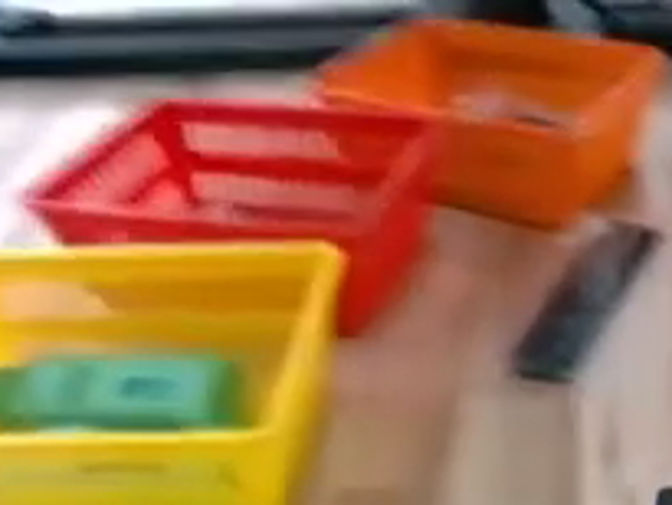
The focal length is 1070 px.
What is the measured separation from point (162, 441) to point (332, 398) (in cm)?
12.2

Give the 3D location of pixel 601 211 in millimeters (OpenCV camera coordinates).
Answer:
(149, -25, 593)

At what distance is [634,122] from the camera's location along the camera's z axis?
1.998 ft

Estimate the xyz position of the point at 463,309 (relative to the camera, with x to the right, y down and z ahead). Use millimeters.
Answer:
(63, 28, 528)

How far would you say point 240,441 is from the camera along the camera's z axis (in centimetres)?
36.6

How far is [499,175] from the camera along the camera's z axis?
577 millimetres

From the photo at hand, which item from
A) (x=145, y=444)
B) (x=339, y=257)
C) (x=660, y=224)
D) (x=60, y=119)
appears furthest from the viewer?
(x=60, y=119)

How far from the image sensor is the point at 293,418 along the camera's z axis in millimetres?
382

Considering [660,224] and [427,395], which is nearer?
[427,395]

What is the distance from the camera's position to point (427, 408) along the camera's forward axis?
0.46m

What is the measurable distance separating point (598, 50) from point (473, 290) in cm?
19.4

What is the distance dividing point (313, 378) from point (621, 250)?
8.42 inches

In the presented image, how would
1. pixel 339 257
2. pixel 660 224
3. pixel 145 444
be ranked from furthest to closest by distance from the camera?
pixel 660 224 > pixel 339 257 > pixel 145 444

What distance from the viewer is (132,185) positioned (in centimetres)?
61.4

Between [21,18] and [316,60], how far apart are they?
0.817ft

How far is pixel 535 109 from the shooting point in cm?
67.3

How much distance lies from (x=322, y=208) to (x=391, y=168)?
0.05 metres

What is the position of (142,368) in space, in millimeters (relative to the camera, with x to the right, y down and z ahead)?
(-75, 48, 460)

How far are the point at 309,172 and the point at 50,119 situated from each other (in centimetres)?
26.8

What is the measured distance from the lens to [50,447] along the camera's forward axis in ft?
1.25

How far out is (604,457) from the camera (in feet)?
1.35

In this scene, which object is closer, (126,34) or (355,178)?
(355,178)

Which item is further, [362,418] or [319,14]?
[319,14]
